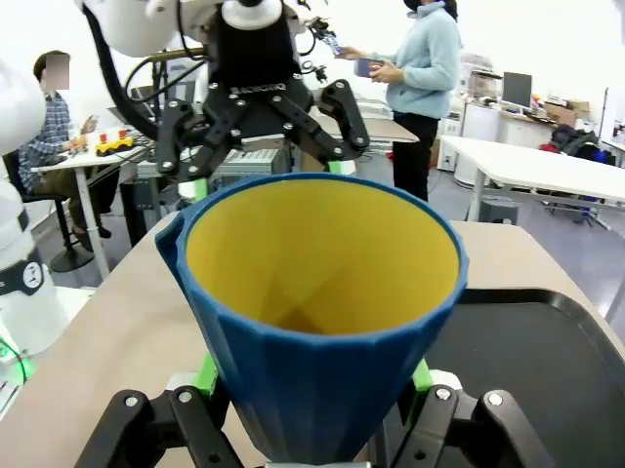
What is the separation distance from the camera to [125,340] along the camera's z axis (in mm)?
289

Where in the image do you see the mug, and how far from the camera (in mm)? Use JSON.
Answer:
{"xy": [322, 293], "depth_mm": 136}

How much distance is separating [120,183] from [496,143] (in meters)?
2.033

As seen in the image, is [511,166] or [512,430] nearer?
[512,430]

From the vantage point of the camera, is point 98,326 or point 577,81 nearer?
point 98,326

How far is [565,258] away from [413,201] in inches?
112.03

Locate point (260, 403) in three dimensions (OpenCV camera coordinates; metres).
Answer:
(-0.013, 0.040, 0.082)

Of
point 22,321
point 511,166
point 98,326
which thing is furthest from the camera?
point 511,166

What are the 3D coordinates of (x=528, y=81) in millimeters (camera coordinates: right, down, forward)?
(2130, -1605, 2754)

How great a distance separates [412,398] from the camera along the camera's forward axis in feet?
0.326

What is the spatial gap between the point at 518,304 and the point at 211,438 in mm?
368

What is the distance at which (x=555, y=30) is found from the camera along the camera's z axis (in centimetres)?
307.6

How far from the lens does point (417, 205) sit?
0.103m

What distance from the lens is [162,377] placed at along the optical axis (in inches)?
10.06

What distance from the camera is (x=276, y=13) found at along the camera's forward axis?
19.8 cm

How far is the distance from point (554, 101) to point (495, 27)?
1.171m

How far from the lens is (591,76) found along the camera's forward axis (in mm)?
3108

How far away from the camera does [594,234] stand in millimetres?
2631
